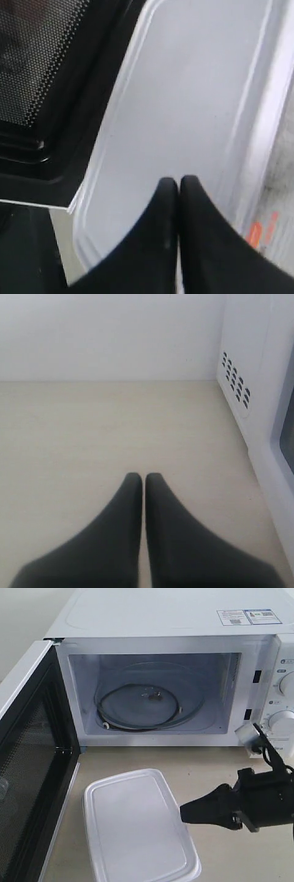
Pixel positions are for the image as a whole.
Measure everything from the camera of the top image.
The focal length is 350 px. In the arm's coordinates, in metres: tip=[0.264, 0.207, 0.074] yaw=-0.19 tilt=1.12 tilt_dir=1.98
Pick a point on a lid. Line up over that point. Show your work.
Lid: pixel (193, 87)
Where the gripper would land: (249, 216)
Error right in the image ≈ -0.019 m
Error up in the image ≈ 0.065 m
Image right, in the arm's axes = (cos(yaw), sin(yaw)) = (cos(-0.19), sin(-0.19)) = (0.982, -0.189)
Image up, in the arm's axes = (-sin(yaw), cos(yaw)) = (0.189, 0.982)
Move = error right × image right + error up × image up = -0.019 × (0.982, -0.189) + 0.065 × (0.189, 0.982) = (-0.006, 0.067) m
New position = tip + move = (0.264, 0.207) + (-0.006, 0.067) = (0.258, 0.274) m
Length of the move = √((-0.006)² + 0.067²) = 0.067 m
Lined up already (within 0.02 m)? 0.067 ≥ 0.02, so no
